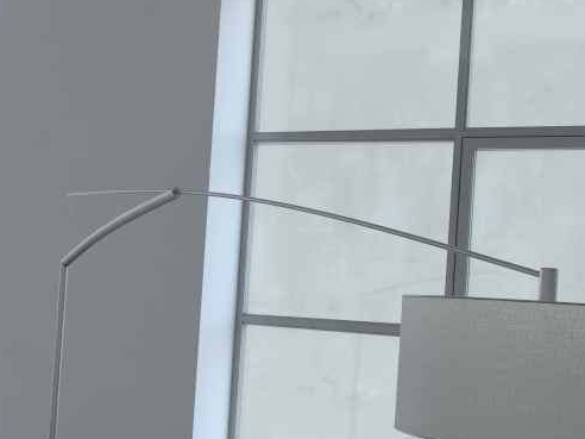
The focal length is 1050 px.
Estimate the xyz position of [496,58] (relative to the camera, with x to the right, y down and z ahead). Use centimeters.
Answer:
(352, -277, 1885)

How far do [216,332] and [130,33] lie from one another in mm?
1292

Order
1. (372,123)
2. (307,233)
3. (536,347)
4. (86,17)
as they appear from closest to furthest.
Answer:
(536,347) → (86,17) → (307,233) → (372,123)

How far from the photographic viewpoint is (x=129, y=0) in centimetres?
442

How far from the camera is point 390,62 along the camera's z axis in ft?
59.8

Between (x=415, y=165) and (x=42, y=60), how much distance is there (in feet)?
44.3

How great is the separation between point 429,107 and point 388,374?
14.9 feet

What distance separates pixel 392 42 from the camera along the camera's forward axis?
60.4ft

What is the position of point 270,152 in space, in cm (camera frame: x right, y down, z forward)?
(-36, -105, 1682)

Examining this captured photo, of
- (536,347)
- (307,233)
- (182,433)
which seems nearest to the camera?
(536,347)

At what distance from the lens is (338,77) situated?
1718 cm

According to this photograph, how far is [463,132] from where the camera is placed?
13.6 feet

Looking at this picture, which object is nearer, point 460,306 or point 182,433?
point 460,306

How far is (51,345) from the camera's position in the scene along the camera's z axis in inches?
173

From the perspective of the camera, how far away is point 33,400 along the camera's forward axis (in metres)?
4.41

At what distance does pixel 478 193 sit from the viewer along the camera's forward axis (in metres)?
18.0

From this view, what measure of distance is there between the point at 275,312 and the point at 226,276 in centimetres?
1191

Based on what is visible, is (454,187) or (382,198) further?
(382,198)

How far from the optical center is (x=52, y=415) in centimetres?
314

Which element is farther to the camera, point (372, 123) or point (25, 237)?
point (372, 123)

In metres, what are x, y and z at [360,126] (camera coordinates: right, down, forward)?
(1.13, -1.54, 17.93)

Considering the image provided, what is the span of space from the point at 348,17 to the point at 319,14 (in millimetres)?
755

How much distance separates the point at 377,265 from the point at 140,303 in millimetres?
13036
